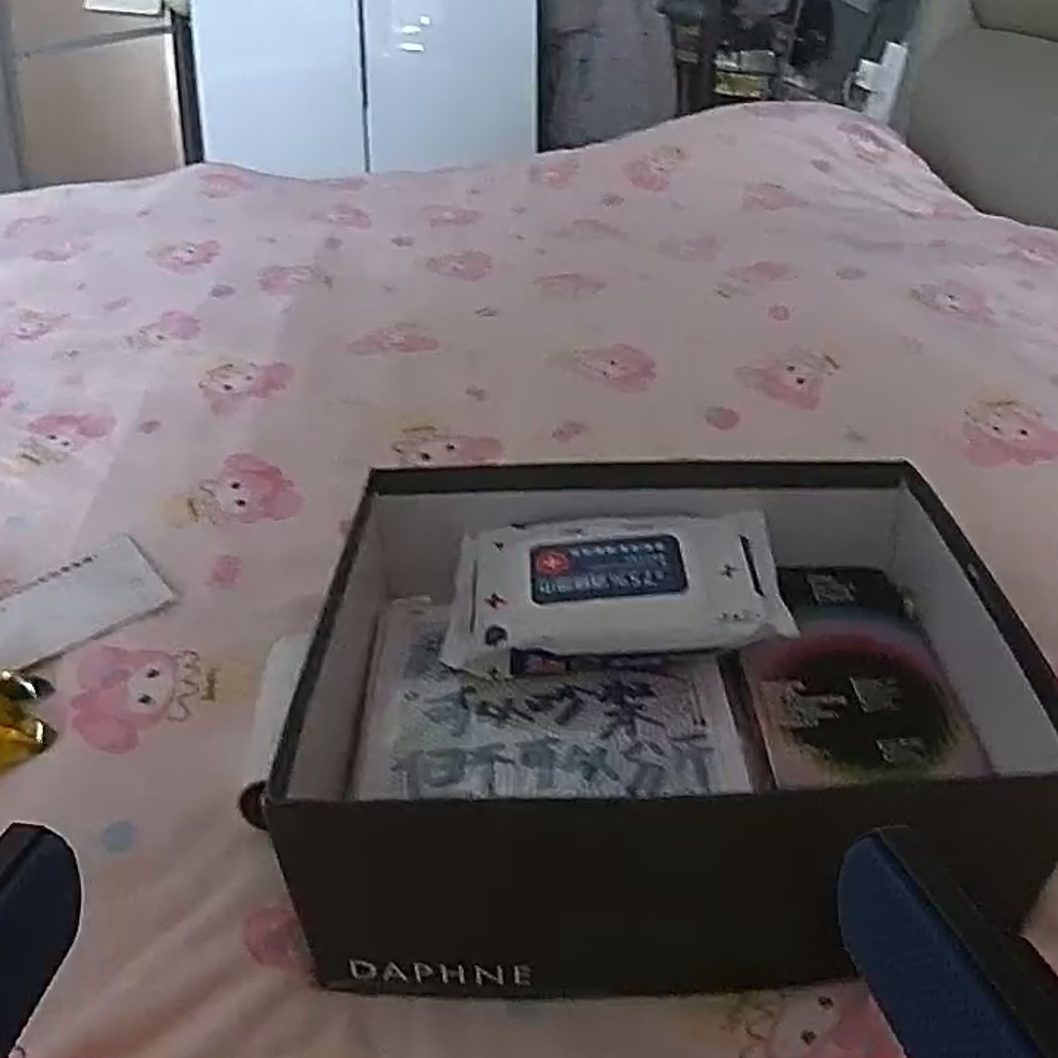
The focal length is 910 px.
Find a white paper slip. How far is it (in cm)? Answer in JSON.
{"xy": [112, 586], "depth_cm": 53.2}
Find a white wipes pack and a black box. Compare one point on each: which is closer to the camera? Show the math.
White wipes pack: pixel (545, 599), depth ≈ 42.9 cm
Black box: pixel (684, 892), depth ≈ 29.1 cm
Depths: 29.1 < 42.9
Answer: black box
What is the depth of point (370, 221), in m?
1.08
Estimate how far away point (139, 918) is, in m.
0.35
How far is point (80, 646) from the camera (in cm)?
49.0
